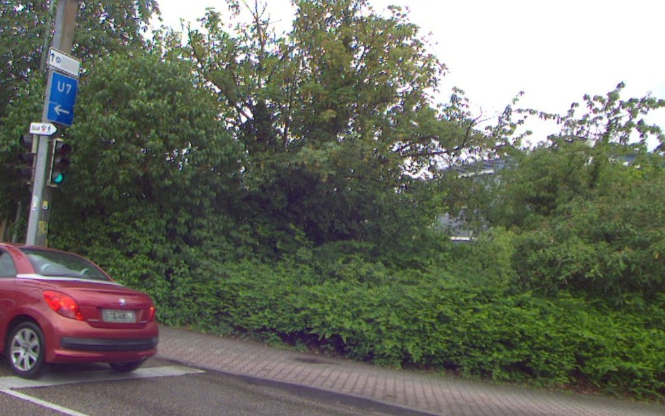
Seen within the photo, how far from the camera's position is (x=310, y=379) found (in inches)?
353

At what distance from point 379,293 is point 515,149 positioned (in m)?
6.94

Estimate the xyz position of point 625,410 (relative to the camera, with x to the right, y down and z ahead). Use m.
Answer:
(4.64, 3.10, 10.15)

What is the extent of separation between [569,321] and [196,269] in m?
7.27

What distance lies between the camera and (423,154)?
18.6m

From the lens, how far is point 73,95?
12561 millimetres

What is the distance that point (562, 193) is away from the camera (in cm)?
1519

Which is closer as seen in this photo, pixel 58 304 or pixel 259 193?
pixel 58 304

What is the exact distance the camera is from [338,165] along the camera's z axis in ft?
41.1

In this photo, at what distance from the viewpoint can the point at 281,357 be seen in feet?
35.0

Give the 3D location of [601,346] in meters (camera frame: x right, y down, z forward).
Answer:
(4.86, 2.44, 11.69)

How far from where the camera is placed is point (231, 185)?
1353 cm

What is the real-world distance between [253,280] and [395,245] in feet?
11.2

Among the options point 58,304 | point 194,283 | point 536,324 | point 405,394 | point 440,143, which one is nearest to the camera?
point 58,304

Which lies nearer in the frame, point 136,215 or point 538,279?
point 538,279

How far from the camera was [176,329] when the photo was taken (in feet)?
24.3

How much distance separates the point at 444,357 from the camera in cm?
1195

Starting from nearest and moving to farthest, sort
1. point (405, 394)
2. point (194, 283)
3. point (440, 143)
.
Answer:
point (405, 394), point (194, 283), point (440, 143)

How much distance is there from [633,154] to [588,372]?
213 inches

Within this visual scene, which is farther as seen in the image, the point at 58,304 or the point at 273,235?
the point at 273,235

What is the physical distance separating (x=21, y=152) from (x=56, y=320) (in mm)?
7955

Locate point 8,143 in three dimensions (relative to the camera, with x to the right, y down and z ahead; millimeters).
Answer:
(-6724, -1274, 13133)

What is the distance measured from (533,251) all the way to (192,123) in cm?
717
